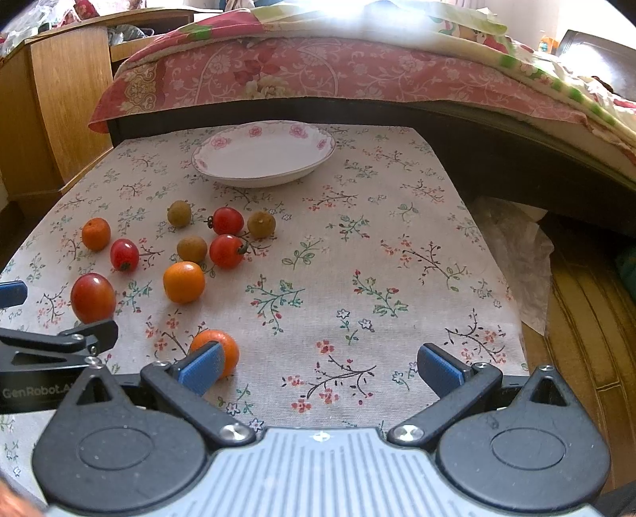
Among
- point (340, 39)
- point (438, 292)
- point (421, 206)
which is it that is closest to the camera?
point (438, 292)

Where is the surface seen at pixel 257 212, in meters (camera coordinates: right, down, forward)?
(-0.058, -0.058, 0.263)

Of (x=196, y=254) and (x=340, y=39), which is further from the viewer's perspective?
(x=340, y=39)

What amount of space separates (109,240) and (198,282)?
153 mm

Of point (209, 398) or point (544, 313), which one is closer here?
point (209, 398)

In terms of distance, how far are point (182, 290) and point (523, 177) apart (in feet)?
2.10

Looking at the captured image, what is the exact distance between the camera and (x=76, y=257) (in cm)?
24.7

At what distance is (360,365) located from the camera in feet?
0.63

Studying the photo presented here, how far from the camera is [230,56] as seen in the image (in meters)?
0.39

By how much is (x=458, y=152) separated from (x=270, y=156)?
34.9 cm

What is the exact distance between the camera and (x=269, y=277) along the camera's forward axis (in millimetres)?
242

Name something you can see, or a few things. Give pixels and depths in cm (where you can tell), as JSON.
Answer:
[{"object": "cloth", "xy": [398, 239], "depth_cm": 27.6}, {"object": "small orange", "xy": [229, 345]}, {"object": "plastic bag", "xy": [513, 247], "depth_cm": 64.5}]

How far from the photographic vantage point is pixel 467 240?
27.6 cm

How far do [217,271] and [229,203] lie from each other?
0.342 ft

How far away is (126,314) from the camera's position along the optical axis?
20.9 centimetres

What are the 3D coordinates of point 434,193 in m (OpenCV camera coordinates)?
(0.138, -0.101, 0.334)

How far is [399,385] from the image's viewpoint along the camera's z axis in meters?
0.18

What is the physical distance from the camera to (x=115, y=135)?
0.46 meters
